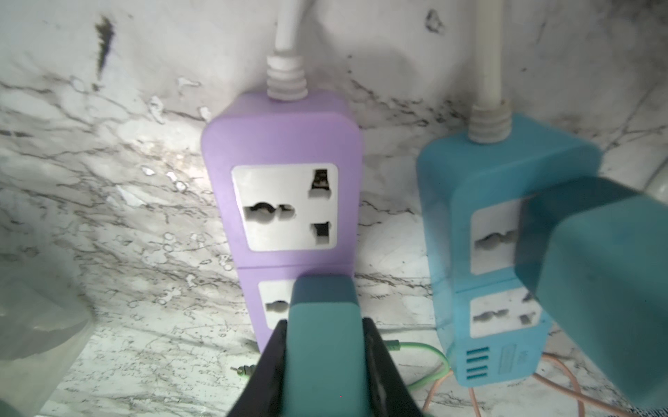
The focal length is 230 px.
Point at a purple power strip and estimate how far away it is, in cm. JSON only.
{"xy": [265, 132], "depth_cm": 6.7}
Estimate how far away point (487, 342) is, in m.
0.12
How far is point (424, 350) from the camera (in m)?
0.18
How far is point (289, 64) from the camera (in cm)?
7.2
